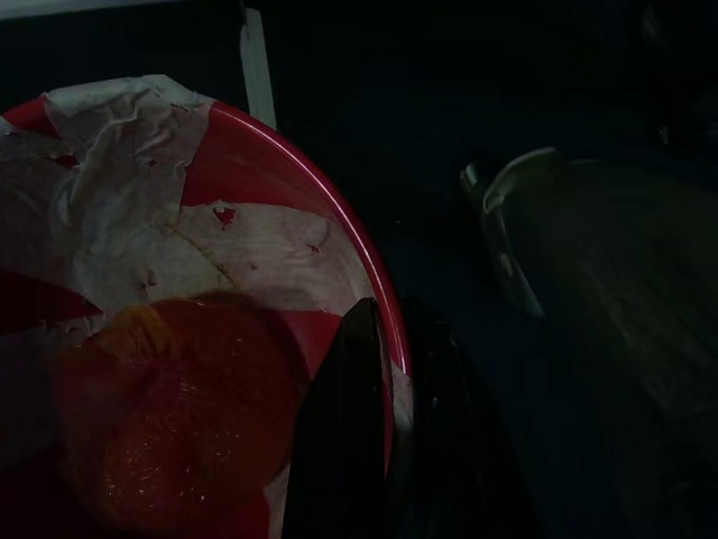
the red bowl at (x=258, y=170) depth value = 4.3 in
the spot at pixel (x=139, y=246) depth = 5.5 in
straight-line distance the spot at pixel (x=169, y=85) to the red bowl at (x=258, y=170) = 1.0 in
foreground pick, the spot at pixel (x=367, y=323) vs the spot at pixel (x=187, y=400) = The spot at pixel (x=367, y=323)
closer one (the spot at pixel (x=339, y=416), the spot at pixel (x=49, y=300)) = The spot at pixel (x=339, y=416)
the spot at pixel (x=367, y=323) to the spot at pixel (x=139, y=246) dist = 3.6 in
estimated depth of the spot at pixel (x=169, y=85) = 3.6 in
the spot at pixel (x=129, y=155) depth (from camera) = 4.4 in
